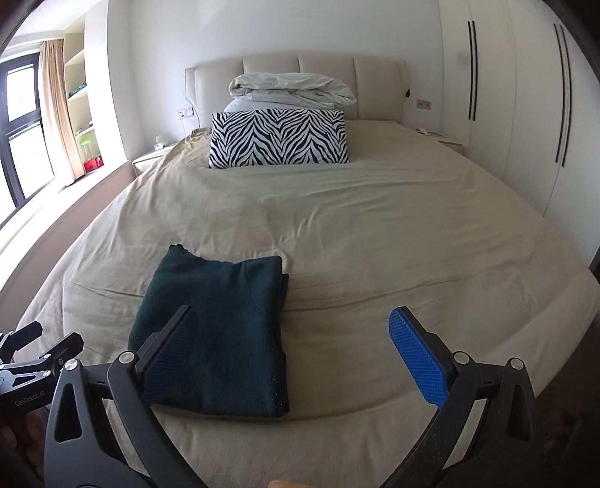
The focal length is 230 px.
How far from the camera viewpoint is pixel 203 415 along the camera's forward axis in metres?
0.232

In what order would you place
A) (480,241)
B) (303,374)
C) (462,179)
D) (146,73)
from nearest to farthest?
(303,374) < (480,241) < (462,179) < (146,73)

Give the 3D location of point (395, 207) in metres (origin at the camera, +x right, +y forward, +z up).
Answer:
(0.292, 0.625, 0.100)

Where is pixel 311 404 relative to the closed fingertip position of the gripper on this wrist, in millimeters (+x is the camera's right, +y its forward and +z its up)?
(22, 122, -179)

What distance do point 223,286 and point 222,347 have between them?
4.57 inches

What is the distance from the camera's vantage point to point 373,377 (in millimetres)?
275

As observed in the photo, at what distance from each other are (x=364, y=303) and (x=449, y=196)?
56.7 cm

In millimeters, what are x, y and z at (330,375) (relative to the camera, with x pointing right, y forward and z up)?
(50, 285, -188)

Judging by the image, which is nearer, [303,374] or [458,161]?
[303,374]

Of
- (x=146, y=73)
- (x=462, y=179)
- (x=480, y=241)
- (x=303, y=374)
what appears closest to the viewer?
(x=303, y=374)

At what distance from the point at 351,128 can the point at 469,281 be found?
4.461 feet

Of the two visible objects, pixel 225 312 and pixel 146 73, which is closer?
pixel 225 312

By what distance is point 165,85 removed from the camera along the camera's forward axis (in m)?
1.613

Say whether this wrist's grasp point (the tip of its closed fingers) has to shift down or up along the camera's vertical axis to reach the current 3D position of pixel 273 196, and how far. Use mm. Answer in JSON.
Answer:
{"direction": "up", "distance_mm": 172}

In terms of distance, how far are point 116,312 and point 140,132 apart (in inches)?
89.81

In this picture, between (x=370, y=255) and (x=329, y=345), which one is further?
(x=370, y=255)

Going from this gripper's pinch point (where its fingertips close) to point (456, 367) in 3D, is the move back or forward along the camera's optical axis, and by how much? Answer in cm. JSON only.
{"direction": "back", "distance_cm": 7.3}

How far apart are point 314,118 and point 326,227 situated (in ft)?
2.118

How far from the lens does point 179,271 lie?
15.86 inches

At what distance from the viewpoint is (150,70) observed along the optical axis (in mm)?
1475

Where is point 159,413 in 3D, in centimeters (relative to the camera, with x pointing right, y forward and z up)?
(-19.4, 22.2, -24.7)

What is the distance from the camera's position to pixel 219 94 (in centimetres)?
162.3

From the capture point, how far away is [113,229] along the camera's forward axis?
59.8cm

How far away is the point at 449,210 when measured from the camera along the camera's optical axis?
594 mm

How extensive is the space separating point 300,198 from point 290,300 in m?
0.366

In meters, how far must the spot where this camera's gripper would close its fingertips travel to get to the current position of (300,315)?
0.255

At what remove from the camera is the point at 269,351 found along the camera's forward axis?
27.6 cm
